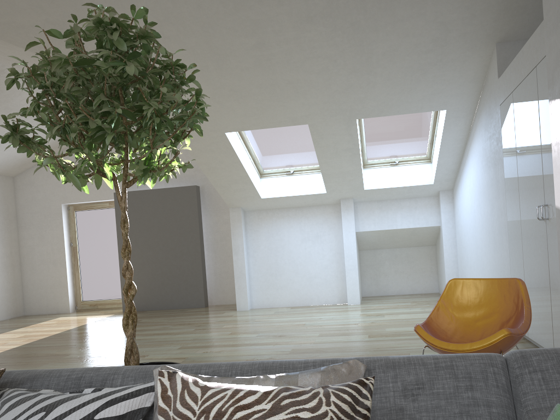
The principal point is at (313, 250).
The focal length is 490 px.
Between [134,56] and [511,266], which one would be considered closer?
[134,56]

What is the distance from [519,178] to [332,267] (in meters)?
4.18

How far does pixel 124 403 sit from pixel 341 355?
3.19 metres

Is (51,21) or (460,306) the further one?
(51,21)

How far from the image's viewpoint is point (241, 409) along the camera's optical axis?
3.66 feet

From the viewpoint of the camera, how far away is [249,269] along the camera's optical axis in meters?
8.21

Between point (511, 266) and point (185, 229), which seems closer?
point (511, 266)

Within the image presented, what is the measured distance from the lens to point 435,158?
695cm

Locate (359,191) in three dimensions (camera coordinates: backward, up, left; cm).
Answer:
(-757, 92, -72)

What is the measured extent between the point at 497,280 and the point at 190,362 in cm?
286

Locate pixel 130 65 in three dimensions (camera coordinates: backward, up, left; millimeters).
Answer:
(-1641, 624, 619)

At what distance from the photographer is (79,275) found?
9739 millimetres

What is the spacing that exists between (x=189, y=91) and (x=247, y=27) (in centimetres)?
279

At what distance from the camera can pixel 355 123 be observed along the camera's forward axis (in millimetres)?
5898

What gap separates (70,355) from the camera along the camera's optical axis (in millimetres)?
5331

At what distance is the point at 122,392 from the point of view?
1397 mm

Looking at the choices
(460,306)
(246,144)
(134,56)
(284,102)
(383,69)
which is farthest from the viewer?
(246,144)

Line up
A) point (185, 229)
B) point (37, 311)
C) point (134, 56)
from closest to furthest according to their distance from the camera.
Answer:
point (134, 56) < point (185, 229) < point (37, 311)

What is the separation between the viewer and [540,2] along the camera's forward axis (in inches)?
168

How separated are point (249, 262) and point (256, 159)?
71.3 inches

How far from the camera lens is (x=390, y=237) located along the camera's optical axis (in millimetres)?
8230

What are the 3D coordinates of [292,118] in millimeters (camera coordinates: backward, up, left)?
(-5781, 1571, 254)

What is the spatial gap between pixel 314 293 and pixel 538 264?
459 cm
